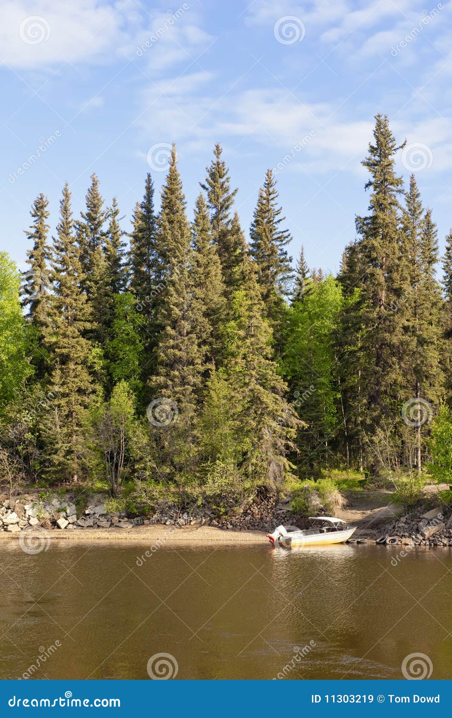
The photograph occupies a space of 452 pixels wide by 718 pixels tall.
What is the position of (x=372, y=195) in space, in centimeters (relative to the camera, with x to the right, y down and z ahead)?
(1195, -1331, 4762)

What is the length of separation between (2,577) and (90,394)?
2330 cm

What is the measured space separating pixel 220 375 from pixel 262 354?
3.93m

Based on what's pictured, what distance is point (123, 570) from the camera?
31344 millimetres

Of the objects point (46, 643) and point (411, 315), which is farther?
point (411, 315)

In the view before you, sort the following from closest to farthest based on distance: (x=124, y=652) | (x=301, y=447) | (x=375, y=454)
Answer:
(x=124, y=652) → (x=375, y=454) → (x=301, y=447)

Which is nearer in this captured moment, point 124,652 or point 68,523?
point 124,652

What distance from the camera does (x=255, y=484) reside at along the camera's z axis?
4453 centimetres

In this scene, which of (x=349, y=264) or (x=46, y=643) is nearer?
(x=46, y=643)

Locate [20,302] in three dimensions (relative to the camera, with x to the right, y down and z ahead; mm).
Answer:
(-20194, -5558, 57438)

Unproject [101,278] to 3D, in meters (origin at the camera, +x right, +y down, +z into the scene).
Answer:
(-12.33, -7.91, 57.88)

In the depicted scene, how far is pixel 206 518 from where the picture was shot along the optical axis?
45.1 metres

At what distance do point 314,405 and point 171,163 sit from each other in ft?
95.4

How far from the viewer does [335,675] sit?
1728cm

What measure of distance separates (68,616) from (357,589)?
42.0 ft

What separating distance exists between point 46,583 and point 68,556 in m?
6.82

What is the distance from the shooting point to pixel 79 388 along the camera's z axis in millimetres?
51625

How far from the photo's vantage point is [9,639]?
67.7ft

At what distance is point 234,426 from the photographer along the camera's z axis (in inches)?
1777

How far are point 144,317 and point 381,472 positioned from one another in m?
27.6

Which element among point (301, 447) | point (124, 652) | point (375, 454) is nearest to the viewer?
point (124, 652)

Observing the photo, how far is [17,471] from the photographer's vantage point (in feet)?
163

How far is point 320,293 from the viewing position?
60750 mm
